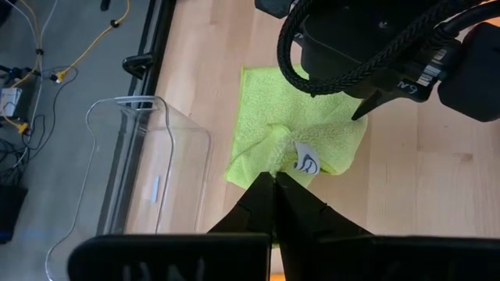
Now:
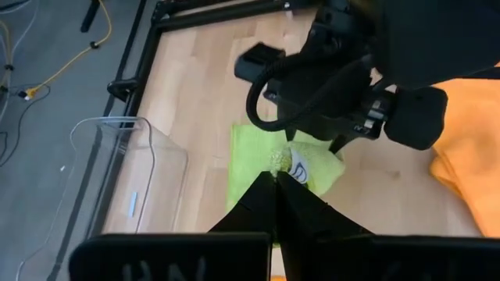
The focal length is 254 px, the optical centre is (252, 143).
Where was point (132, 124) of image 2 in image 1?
[150, 104]
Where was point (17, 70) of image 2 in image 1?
[47, 54]
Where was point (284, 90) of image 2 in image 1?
moved
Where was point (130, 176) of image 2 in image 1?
[152, 159]
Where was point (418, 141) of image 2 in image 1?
moved
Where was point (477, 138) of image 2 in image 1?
out of view
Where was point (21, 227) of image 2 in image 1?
[65, 202]
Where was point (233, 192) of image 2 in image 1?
hidden
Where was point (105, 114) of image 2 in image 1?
[130, 93]
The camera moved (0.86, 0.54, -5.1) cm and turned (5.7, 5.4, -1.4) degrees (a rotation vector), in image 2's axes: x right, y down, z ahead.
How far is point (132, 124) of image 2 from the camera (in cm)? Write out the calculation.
Match in image 1: (150, 104)
Lens distortion: small
With the camera's turn undone = (150, 104) rotated by (-5.7, -5.4, 1.4) degrees = (123, 126)
Shift in x = 123 − 132 = -9 px, too small to triangulate
Estimated depth ≈ 40.3 cm
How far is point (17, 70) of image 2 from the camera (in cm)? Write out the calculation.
Match in image 1: (47, 54)
Lens distortion: small
With the camera's turn undone = (47, 54) rotated by (-5.7, -5.4, 1.4) degrees = (14, 70)
Shift in x = 14 − 17 = -3 px, too small to triangulate
Estimated depth ≈ 269.3 cm
